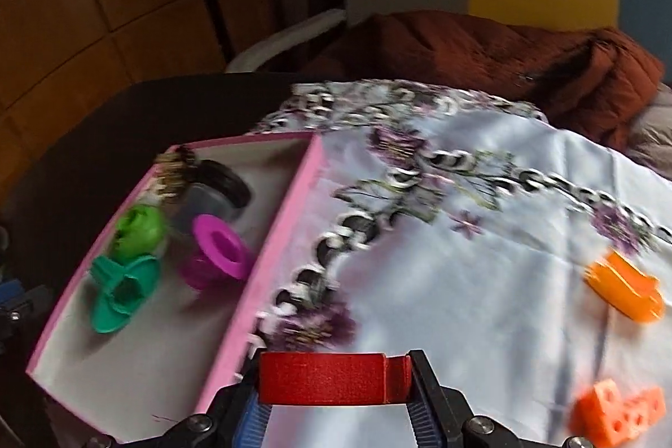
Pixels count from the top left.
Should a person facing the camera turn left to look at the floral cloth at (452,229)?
yes
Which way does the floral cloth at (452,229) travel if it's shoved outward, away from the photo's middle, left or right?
right
